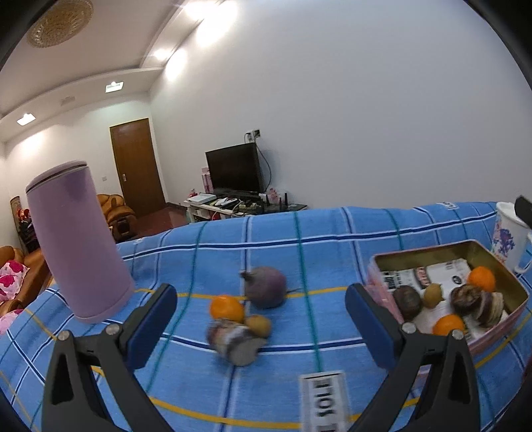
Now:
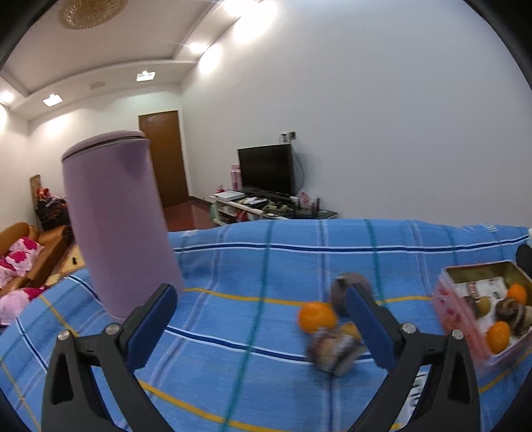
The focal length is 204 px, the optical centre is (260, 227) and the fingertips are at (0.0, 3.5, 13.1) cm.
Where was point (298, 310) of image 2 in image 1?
[210, 303]
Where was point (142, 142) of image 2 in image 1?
[85, 170]
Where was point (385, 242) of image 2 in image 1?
[312, 232]
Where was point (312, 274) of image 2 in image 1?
[235, 269]
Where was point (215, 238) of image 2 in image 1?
[157, 243]
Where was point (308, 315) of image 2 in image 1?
[218, 307]
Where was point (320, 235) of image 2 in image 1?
[245, 232]
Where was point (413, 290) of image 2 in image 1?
[345, 281]
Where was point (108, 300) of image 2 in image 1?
[73, 305]
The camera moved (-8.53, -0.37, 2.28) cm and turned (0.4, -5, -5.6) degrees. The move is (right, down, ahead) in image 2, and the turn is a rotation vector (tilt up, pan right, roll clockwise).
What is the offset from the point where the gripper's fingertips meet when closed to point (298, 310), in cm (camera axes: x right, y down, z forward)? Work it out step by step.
Same point in image 1: (210, 303)
Lens distortion: too large to triangulate
Depth ≈ 22.3 cm
Right of the camera ≈ 4.5 cm
Down from the camera ≈ 9.8 cm
From the fingertips = (right, down, depth) − fingertips = (4.5, 9.8, 22.3) − (0.0, 3.5, 13.1) = (4.5, 6.3, 9.2) cm
Would the fingertips close on that exact spot? no
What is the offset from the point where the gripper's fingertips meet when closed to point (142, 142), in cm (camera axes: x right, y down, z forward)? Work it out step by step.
Same point in image 1: (85, 170)
Lens distortion: too large to triangulate
Depth ≈ 17.9 cm
Right of the camera ≈ -12.7 cm
Down from the camera ≈ -9.1 cm
From the fingertips = (right, down, depth) − fingertips = (-12.7, -9.1, 17.9) − (0.0, 3.5, 13.1) = (-12.7, -12.6, 4.8) cm
Would the fingertips close on that exact spot? no
